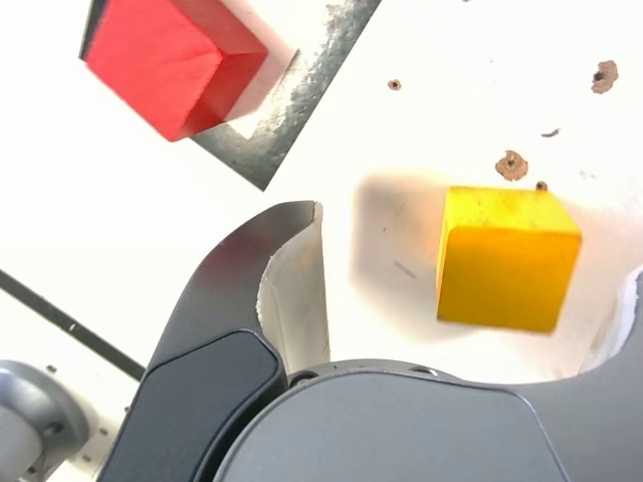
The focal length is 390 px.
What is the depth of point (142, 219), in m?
0.215
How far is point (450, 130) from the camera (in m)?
0.154
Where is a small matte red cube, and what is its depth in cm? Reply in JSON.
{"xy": [179, 59], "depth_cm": 12.8}
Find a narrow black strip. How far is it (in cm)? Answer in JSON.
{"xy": [56, 316], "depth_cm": 27.5}
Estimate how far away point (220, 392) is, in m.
0.064
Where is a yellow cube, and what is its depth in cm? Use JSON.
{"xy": [509, 243], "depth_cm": 12.6}
